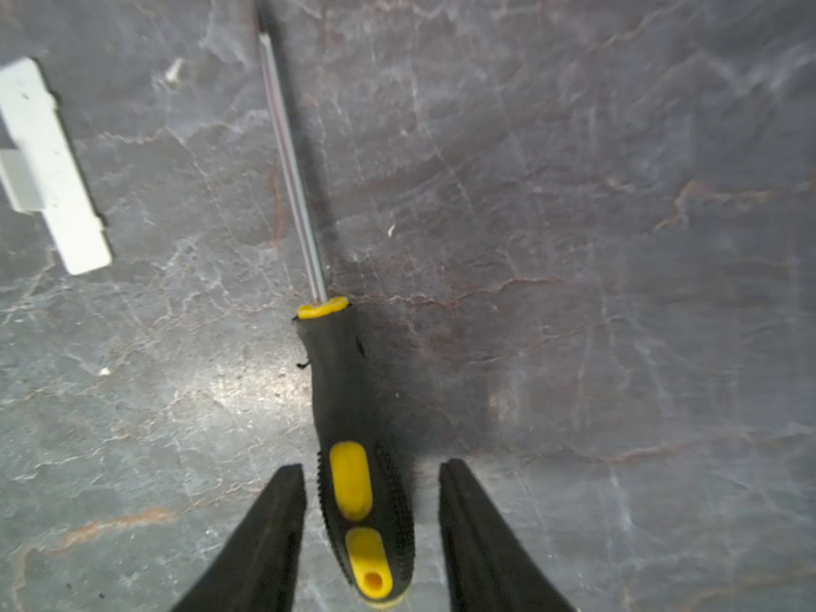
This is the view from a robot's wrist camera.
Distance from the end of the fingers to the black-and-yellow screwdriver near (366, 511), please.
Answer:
0.2 inches
